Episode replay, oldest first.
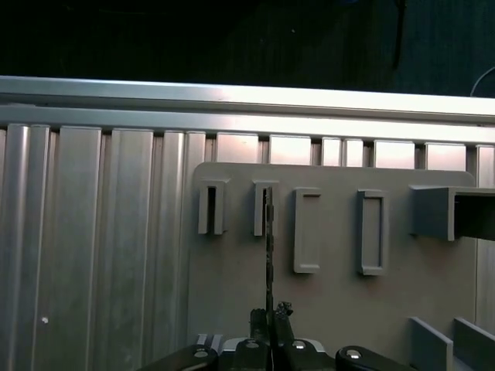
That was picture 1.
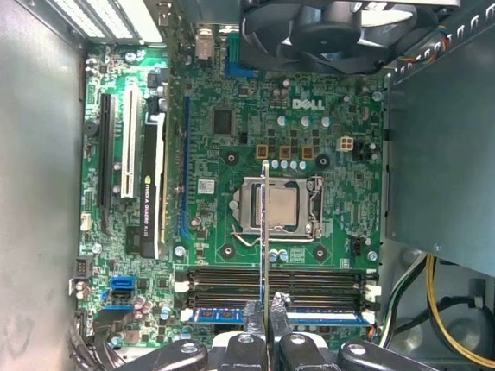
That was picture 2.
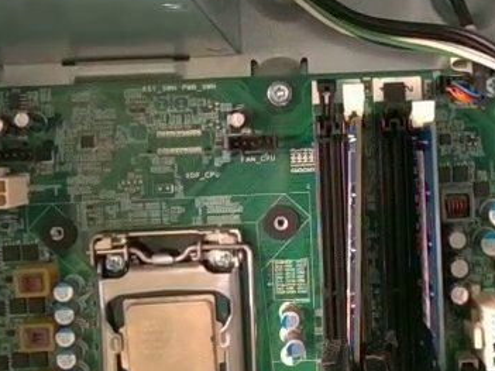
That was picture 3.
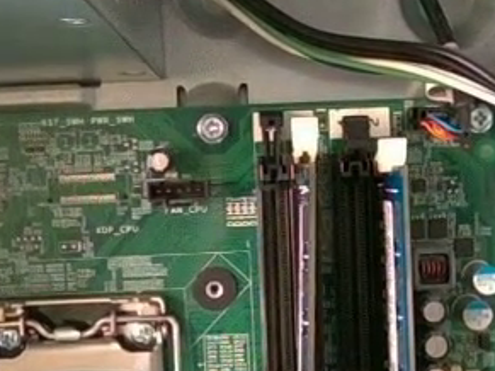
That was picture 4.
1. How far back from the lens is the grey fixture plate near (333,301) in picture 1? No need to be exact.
I'd say 221 mm.
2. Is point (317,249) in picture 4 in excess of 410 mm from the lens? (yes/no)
no
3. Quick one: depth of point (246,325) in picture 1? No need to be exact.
Point (246,325) in picture 1 sits about 220 mm away.
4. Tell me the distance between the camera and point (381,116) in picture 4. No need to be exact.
Maybe 181 mm.
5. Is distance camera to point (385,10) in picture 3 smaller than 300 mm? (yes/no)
yes
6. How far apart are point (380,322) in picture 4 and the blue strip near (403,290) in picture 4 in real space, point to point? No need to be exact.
They're about 22 mm apart.
